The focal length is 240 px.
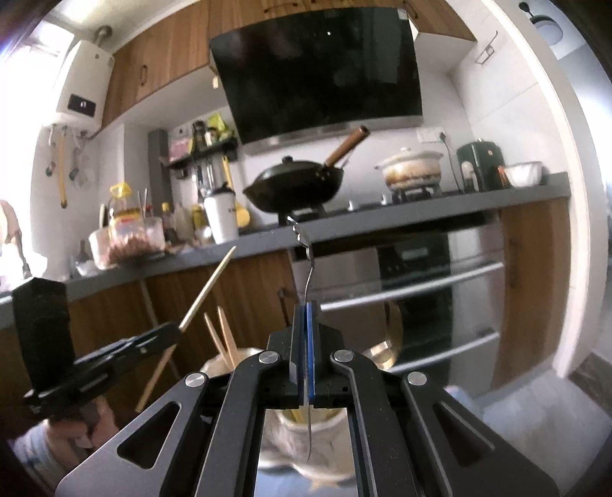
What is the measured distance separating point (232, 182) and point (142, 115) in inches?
25.99

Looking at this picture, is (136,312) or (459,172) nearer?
(136,312)

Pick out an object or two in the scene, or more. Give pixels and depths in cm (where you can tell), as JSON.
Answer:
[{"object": "utensil", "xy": [304, 245]}, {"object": "whitish holder", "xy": [306, 432], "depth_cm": 16.3}]

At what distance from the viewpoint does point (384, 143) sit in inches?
40.49

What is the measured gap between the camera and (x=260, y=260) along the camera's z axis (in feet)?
1.834

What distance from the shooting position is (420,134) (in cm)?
99.2

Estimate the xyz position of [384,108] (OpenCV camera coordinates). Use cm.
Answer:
(36.5, -67.7, 90.9)

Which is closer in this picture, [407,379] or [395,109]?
[407,379]

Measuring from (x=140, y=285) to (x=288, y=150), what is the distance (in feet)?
2.932

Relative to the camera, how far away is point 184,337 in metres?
0.621

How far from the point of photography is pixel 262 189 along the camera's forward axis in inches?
28.40

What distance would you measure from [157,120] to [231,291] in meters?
1.118

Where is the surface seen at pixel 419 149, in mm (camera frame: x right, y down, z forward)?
(569, -520, 1006)

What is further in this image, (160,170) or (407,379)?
(160,170)

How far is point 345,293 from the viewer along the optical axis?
552 mm

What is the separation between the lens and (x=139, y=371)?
1.622 feet

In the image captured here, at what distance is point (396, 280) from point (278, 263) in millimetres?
287

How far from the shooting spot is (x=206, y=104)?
3.240ft
